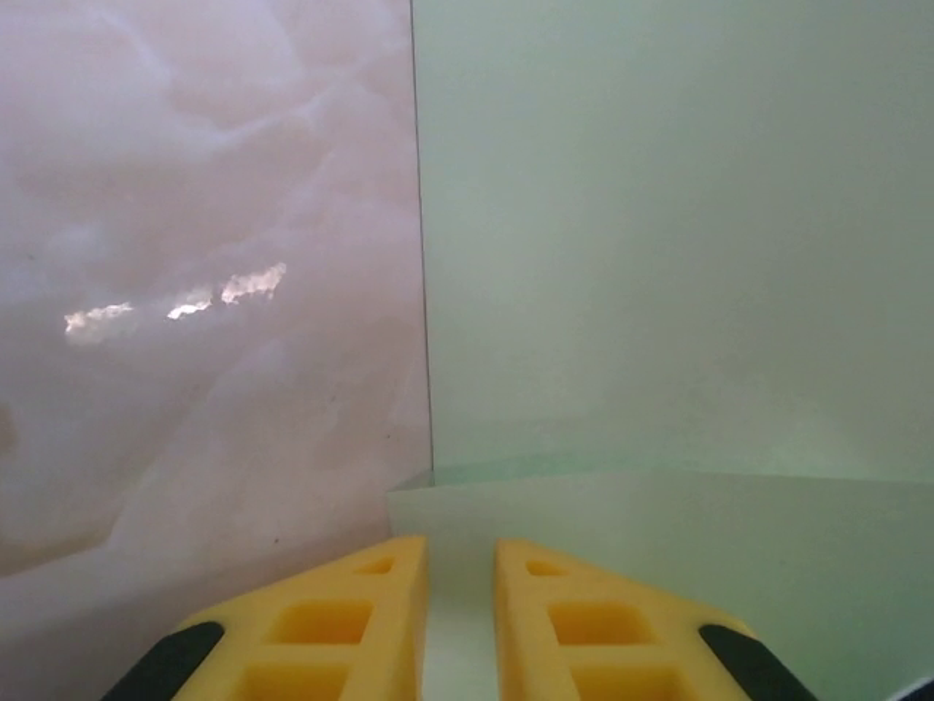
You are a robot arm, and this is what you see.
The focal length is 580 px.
estimated depth of the pale green sheet @ 718,554 - 99mm
the pale green sheet @ 718,554 L/R - right
